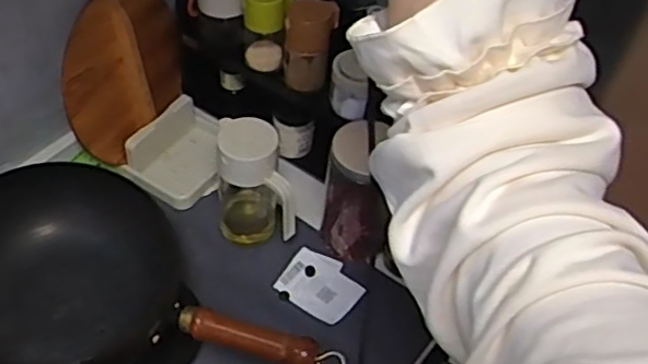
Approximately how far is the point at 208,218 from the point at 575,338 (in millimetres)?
723

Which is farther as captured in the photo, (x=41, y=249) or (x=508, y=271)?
(x=41, y=249)

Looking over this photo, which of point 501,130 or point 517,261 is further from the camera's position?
point 501,130

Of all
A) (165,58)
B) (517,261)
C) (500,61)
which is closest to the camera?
(517,261)

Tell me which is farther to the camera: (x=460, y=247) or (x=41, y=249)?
(x=41, y=249)

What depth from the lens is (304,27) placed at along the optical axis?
904 mm

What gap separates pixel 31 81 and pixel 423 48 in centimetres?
70.2

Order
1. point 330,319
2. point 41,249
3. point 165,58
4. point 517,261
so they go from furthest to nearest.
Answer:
point 165,58 → point 330,319 → point 41,249 → point 517,261

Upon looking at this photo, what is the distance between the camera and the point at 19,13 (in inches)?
32.79

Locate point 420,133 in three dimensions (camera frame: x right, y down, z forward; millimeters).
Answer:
(56, -28, 407)

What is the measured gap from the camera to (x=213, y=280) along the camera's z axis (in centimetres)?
91.3

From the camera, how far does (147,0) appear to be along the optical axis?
96.4 cm

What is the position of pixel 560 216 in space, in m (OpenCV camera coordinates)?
(0.119, 0.018, 0.355)

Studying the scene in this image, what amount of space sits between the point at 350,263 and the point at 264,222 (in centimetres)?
13.7

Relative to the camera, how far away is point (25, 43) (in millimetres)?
868

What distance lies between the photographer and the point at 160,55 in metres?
1.039

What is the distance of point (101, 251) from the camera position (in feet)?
2.628

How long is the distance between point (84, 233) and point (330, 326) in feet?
1.102

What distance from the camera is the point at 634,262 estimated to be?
33.6cm

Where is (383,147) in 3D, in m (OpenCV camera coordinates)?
(0.037, -0.022, 0.438)

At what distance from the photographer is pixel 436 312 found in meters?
0.417

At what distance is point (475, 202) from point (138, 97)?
0.737 meters

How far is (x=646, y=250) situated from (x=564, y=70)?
0.105 metres
